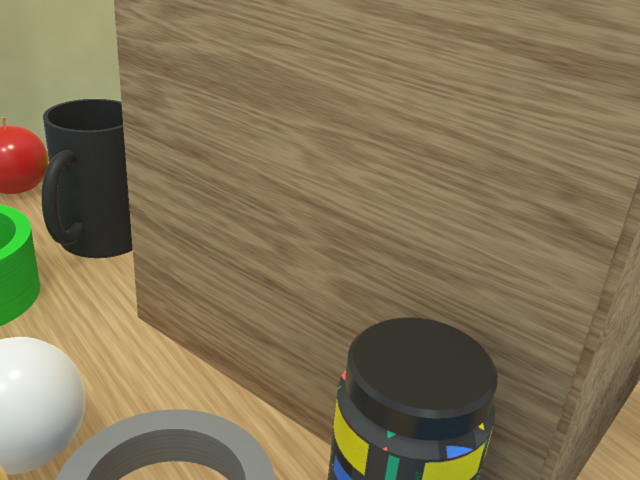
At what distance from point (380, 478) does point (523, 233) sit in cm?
10.7

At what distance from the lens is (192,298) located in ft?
1.406

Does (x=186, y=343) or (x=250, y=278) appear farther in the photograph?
(x=186, y=343)

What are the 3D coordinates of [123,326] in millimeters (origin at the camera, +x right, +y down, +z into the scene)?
(-131, 58, 470)

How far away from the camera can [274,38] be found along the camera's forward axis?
1.021 feet

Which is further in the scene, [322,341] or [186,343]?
[186,343]

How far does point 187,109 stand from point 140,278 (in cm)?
14.0

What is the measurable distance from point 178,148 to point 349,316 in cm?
13.2

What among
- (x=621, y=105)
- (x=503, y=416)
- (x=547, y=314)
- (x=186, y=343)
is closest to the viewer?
(x=621, y=105)

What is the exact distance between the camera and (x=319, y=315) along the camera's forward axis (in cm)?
35.9

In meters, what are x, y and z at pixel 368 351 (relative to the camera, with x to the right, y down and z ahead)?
(0.019, 0.043, 0.273)

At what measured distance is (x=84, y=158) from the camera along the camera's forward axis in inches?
19.53

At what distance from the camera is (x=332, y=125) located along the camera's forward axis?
308mm

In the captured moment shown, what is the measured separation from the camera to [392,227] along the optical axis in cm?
30.7

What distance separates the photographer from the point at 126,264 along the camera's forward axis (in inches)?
21.04

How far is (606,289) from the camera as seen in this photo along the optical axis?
25.7 cm

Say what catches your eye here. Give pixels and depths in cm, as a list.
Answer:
- mug (87, 178): 50.4 cm

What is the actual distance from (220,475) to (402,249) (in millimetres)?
161
